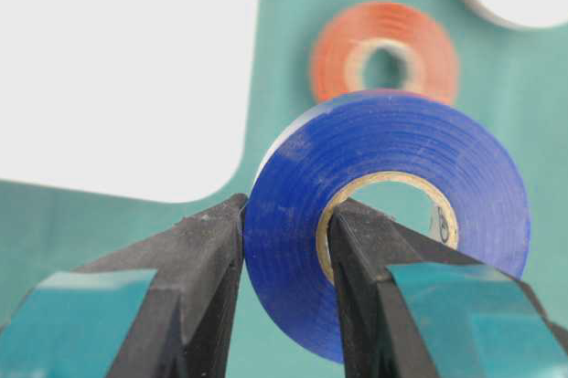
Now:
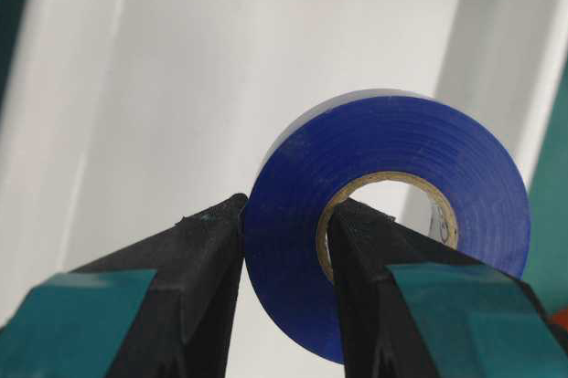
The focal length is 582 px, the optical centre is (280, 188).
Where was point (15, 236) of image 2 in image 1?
out of view
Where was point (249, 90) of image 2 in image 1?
out of view
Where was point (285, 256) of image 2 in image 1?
moved
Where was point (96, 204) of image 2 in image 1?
out of view
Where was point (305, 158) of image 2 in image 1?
moved
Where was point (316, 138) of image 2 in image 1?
moved
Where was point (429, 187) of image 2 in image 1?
moved
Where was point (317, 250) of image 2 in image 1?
moved
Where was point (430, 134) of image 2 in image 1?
moved
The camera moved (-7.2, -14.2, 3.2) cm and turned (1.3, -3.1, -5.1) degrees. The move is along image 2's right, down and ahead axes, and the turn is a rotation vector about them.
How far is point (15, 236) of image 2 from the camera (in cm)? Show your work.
Match in image 1: out of view, so can't triangulate
Depth by eye ≈ 26.4 cm
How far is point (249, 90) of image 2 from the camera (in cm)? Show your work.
Match in image 1: out of view, so can't triangulate
Depth by eye ≈ 28.9 cm
